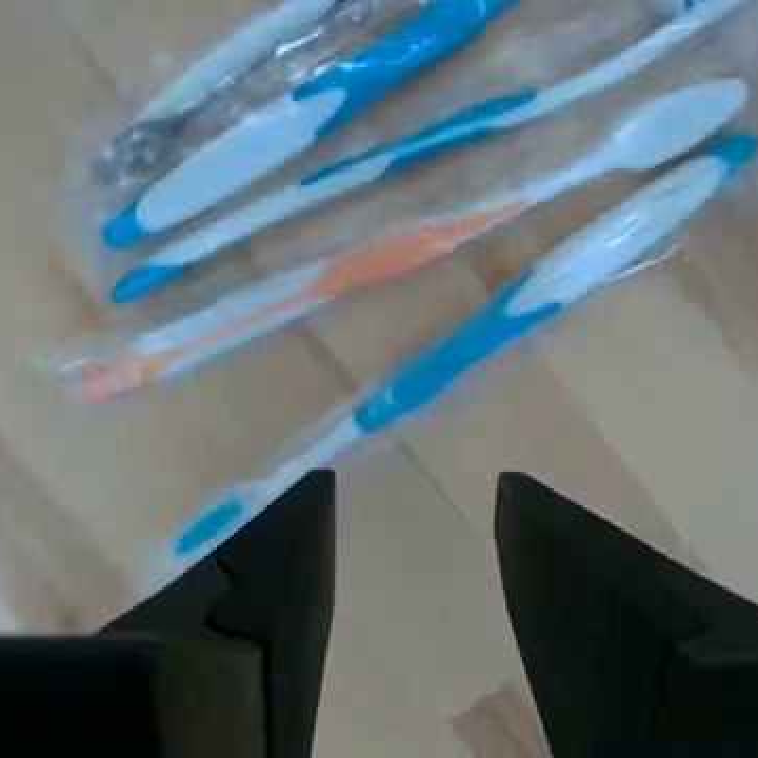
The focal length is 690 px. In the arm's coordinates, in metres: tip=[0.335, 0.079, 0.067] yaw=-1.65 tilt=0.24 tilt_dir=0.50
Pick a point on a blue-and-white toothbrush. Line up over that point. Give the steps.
Blue-and-white toothbrush: at (497, 316)
Where the gripper would land: (430, 404)
Gap right in the picture ≈ 0.017 m
Gap up in the picture ≈ 0.023 m
Picture right, in the arm's axes = (cos(yaw), sin(yaw)) = (cos(-1.65), sin(-1.65)) = (-0.079, -0.997)
Picture up, in the arm's axes = (-sin(yaw), cos(yaw)) = (0.997, -0.079)
Move = gap right × picture right + gap up × picture up = 0.017 × (-0.079, -0.997) + 0.023 × (0.997, -0.079) = (0.022, -0.019) m
New position = tip + move = (0.335, 0.079) + (0.022, -0.019) = (0.357, 0.060) m
Length of the move = √(0.022² + (-0.019)²) = 0.029 m
Already lined up (within 0.02 m)? 0.029 ≥ 0.02, so no
